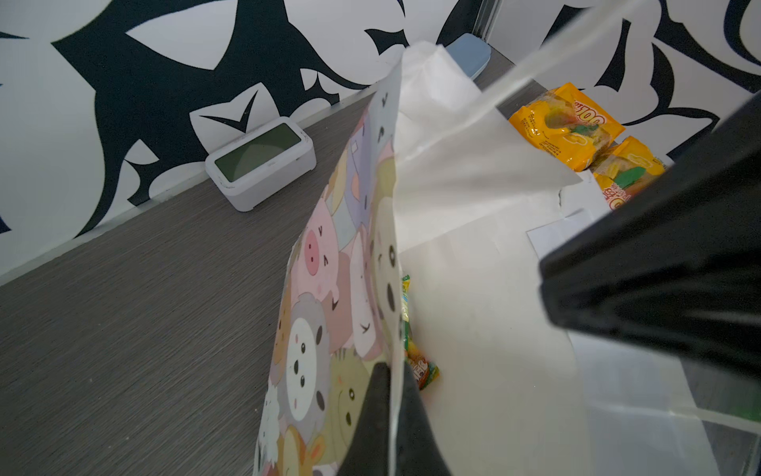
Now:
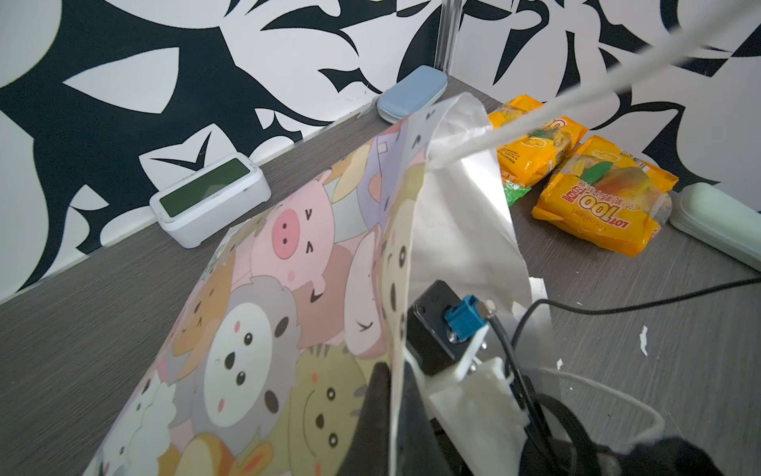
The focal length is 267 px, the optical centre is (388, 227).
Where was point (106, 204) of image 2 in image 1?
[156, 159]
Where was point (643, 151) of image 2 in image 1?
[668, 154]
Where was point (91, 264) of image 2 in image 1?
[148, 218]
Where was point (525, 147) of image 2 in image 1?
[567, 143]
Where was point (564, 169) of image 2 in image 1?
[599, 168]
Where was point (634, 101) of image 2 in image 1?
[672, 104]
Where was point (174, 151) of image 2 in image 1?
[221, 109]
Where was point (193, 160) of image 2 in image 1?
[238, 119]
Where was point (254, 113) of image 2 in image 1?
[299, 73]
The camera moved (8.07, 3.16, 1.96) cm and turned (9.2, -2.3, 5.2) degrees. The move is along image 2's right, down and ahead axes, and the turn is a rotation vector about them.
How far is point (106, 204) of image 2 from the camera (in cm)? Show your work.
In image 1: (156, 159)
Lens distortion: small
With the camera's turn undone = (156, 159) rotated by (-9.2, 2.3, -5.2) degrees = (176, 224)
Shift in x = 176 - 106 = 70 px
Pixels from centre = 176 - 388 = -212 px
Depth = (focal length · move right - pixels from centre · move ahead) / shift = (267 · 8.07 - (-212) · 1.96) / 70 = (2154.69 - (-415.52)) / 70 = 2570.21 / 70 = 36.7 cm
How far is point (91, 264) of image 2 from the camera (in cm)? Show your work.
In image 1: (148, 218)
Lens distortion: small
With the camera's turn undone = (148, 218) rotated by (-9.2, 2.3, -5.2) degrees = (166, 282)
Shift in x = 166 - 91 = 75 px
Pixels from centre = 166 - 388 = -222 px
Depth = (focal length · move right - pixels from centre · move ahead) / shift = (267 · 8.07 - (-222) · 1.96) / 75 = (2154.69 - (-435.12)) / 75 = 2589.81 / 75 = 34.5 cm
